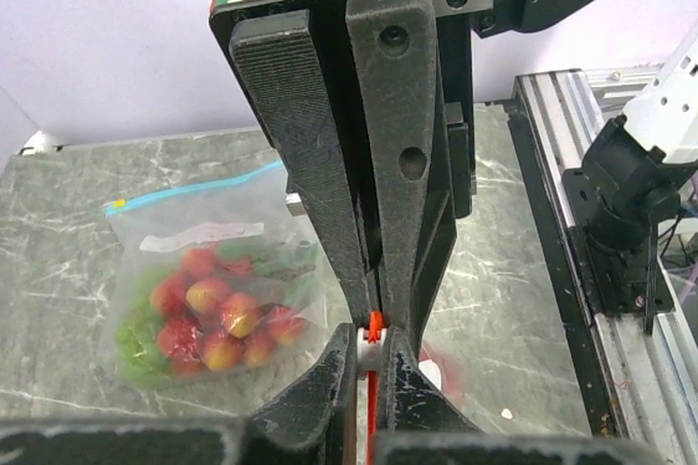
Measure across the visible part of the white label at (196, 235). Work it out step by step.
Actual size ≈ 12.4 cm
Endpoints: (139, 247), (262, 222)
Size in pixels = √((262 − 139)² + (247 − 222)²) = 126 px
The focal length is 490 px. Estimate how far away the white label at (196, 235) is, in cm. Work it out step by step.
Distance from the camera = focal length × actual size ÷ size in pixels = 490 × 12.4 ÷ 126 = 48.2 cm
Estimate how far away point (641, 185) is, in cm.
41.8
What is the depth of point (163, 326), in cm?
44.5
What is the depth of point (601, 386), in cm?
46.7
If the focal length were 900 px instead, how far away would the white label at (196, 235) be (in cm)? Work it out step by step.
Distance from the camera = focal length × actual size ÷ size in pixels = 900 × 12.4 ÷ 126 = 88.6 cm
